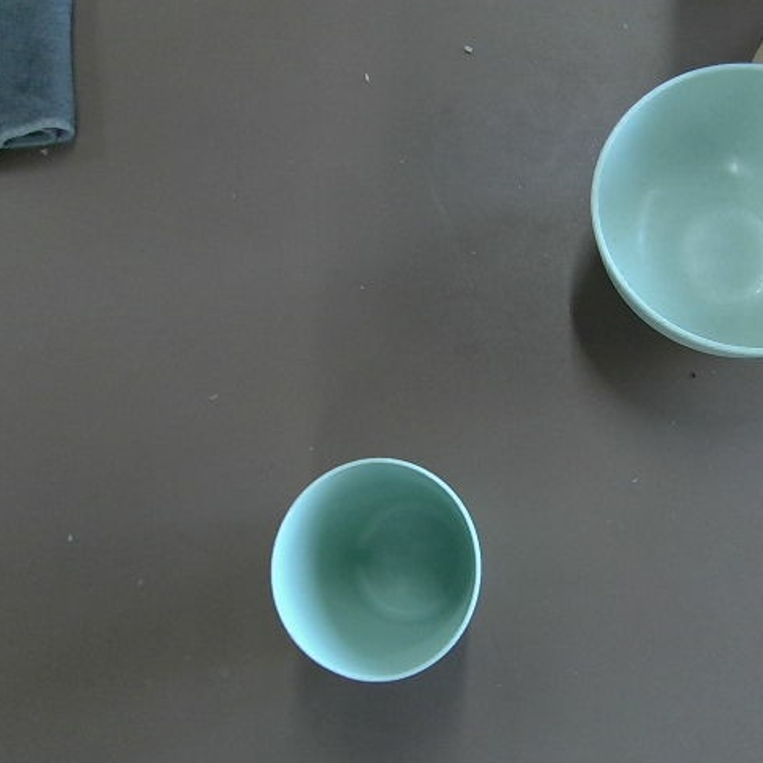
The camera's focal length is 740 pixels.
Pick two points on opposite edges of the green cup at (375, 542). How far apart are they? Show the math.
Physical size: about 7.8 cm
Opposite edges: (375, 458), (375, 680)
Apparent size = 680 - 458 = 222 px
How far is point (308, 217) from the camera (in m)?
0.385
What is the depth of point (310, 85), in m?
0.401
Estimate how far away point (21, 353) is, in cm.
37.7
